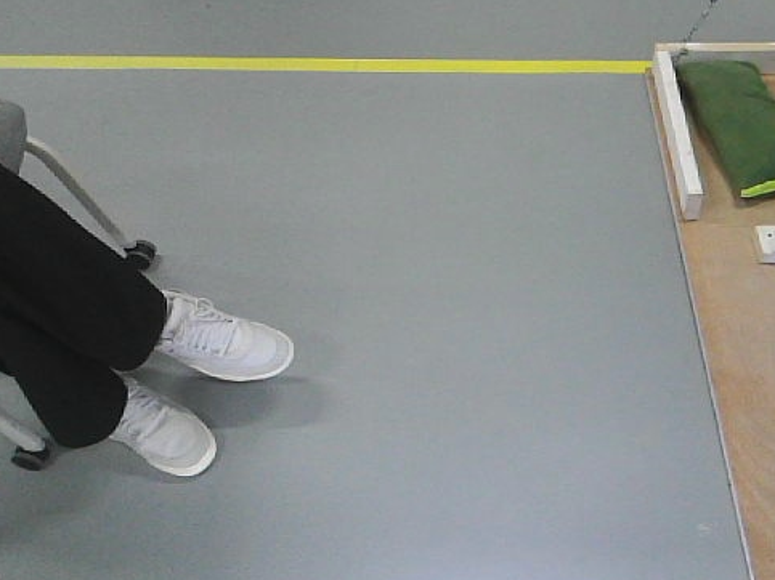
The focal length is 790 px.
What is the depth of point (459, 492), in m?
1.342
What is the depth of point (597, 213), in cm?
175.6
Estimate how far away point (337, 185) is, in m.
1.809
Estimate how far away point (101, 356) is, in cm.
121.1
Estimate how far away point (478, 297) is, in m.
1.614
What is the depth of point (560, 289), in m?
1.625
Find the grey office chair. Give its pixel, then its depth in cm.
(13, 148), 128.2 cm
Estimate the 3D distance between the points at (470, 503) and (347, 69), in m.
1.241
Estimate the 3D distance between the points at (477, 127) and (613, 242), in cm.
49.6
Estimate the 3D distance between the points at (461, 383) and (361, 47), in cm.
109.8
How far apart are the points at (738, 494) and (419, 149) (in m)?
1.060
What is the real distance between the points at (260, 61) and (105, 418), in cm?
120.9
